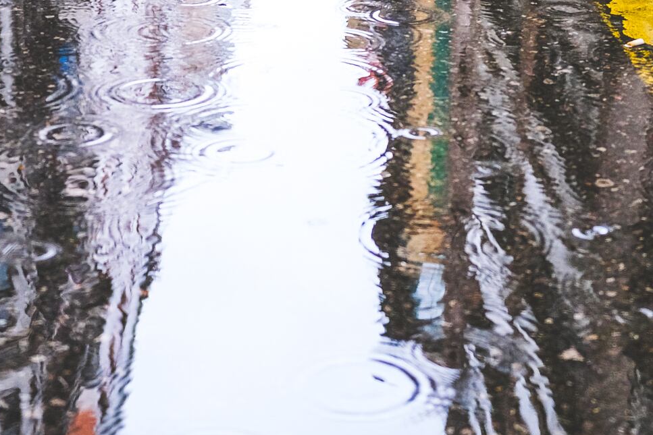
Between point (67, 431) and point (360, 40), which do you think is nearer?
point (67, 431)

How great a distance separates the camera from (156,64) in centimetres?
310

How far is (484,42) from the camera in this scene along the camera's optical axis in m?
3.29

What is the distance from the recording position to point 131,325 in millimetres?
2054

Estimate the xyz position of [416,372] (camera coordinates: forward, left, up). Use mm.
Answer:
(1970, -112, -195)

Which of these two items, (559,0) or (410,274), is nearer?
(410,274)

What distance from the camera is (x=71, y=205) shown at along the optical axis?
2418mm

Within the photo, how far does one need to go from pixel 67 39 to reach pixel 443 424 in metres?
1.67

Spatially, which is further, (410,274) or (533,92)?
(533,92)

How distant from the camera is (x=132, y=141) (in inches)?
106

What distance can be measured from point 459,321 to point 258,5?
161 cm

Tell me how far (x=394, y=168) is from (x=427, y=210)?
19 cm

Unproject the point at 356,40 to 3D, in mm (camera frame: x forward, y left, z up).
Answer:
(3289, -64, 379)

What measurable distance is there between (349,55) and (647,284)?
114 cm

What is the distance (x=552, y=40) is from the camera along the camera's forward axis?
333cm

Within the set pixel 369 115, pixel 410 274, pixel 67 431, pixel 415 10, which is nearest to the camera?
pixel 67 431

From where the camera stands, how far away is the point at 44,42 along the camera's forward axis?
3216 mm

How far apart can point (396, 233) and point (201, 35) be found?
1095mm

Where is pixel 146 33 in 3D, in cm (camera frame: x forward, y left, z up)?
(330, 39, 40)

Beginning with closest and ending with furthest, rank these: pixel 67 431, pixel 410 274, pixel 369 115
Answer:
pixel 67 431 → pixel 410 274 → pixel 369 115

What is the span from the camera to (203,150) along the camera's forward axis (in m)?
2.66

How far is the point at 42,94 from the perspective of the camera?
2.91 metres
